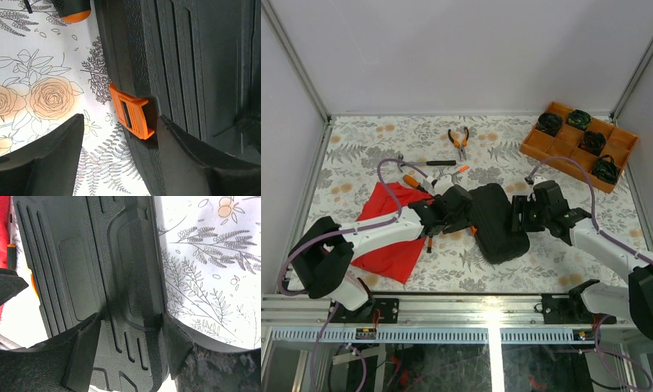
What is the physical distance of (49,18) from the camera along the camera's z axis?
0.167m

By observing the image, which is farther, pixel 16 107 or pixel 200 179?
pixel 16 107

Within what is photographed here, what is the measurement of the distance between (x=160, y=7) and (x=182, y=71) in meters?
0.046

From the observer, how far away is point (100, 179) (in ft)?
0.784

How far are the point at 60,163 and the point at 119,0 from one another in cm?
9.2

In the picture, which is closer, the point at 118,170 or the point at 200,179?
the point at 200,179

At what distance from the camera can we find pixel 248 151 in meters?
0.227

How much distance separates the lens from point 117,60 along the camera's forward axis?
0.147m

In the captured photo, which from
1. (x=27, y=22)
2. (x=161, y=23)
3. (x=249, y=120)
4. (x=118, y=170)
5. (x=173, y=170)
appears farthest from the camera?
(x=118, y=170)

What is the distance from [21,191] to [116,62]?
10.3 cm

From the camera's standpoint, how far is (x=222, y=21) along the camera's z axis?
0.162 meters

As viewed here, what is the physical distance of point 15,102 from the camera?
176 mm

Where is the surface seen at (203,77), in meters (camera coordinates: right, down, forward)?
(0.055, -0.015, 0.168)

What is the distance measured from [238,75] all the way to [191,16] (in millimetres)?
73

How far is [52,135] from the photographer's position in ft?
0.345

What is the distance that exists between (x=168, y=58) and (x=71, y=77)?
88mm

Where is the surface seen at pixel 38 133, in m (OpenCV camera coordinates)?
(-0.080, 0.031, 0.193)

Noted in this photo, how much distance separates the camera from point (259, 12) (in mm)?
177

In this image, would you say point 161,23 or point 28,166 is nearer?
point 28,166

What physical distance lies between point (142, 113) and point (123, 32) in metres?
0.056

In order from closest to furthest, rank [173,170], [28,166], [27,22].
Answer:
[28,166]
[173,170]
[27,22]

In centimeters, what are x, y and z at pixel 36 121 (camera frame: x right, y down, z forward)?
(-8.1, 2.0, 18.9)

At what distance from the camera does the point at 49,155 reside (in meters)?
0.084
